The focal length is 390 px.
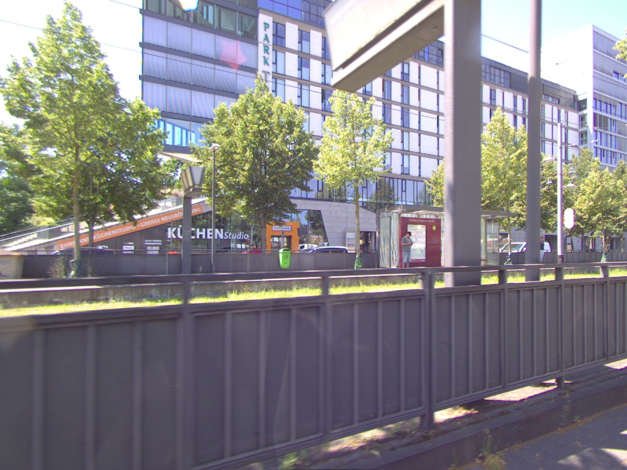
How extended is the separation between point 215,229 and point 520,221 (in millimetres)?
36976

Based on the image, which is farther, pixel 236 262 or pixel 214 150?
pixel 214 150

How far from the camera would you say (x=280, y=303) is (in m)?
8.86

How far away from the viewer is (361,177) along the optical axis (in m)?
15.9

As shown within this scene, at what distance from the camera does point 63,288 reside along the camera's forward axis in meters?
9.46

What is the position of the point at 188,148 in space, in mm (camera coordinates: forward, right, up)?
(37671, -11934, 7974)

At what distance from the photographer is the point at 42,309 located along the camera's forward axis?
8185mm

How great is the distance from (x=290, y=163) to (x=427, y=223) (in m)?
10.6

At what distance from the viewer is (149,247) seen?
13218mm

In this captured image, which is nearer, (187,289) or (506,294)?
(506,294)

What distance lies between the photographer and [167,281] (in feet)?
35.1

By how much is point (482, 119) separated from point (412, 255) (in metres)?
14.8

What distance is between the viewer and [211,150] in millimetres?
24680

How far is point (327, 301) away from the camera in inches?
363

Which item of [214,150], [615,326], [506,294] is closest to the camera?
[506,294]

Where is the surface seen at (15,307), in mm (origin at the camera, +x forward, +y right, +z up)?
(8752, -6475, -1517)

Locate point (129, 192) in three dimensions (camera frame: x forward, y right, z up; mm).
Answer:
(22944, -10582, 2352)

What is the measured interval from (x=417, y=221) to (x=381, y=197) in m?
30.3

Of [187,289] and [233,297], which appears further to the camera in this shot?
[187,289]

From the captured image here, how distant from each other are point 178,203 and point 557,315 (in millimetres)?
39972

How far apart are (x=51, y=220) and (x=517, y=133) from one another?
136 feet

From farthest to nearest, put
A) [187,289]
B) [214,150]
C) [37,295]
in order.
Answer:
[214,150], [187,289], [37,295]

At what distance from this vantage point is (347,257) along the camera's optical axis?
55.1 feet
